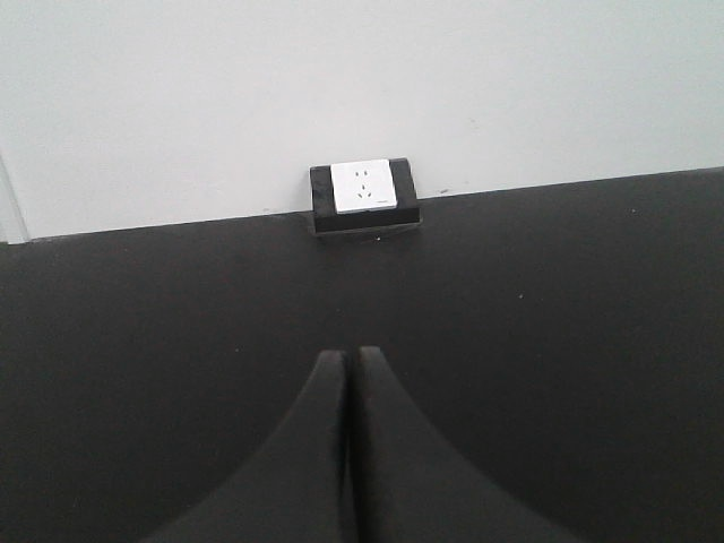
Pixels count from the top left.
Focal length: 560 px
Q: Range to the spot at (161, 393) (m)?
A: about 0.493 m
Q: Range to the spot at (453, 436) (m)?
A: about 0.421 m
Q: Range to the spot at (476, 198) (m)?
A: about 0.839 m
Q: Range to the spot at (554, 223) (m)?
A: about 0.740 m
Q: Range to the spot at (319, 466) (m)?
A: about 0.073 m
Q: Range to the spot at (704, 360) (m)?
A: about 0.476 m
